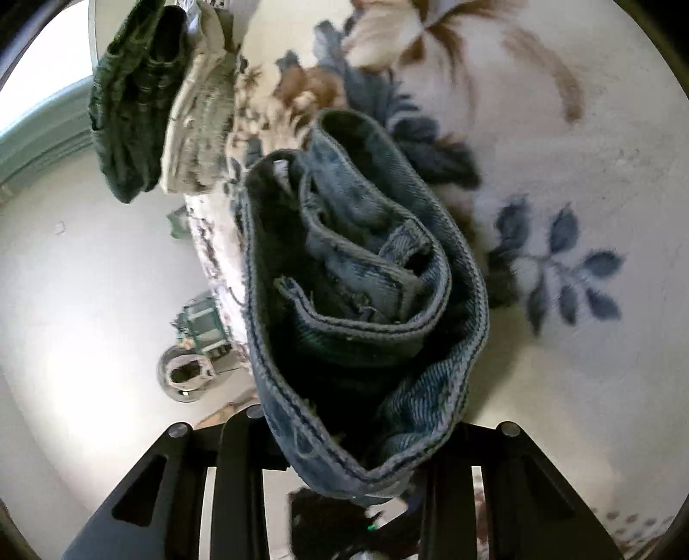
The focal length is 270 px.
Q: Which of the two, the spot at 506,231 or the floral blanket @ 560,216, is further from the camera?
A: The spot at 506,231
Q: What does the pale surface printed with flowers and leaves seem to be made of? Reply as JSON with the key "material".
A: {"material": "fabric"}
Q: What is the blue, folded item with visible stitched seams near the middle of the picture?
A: Folded denim clothing
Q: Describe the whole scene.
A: A black gripper reaches toward a folded piece of blue denim lying on a pale fabric surface with a floral and leaf pattern. Other folded items, one dark green and one cream, lie nearby. A pale wall is visible on the left.
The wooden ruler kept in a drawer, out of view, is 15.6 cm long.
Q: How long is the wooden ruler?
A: The wooden ruler is 15.6 cm long.
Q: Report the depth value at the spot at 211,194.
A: 41.8cm
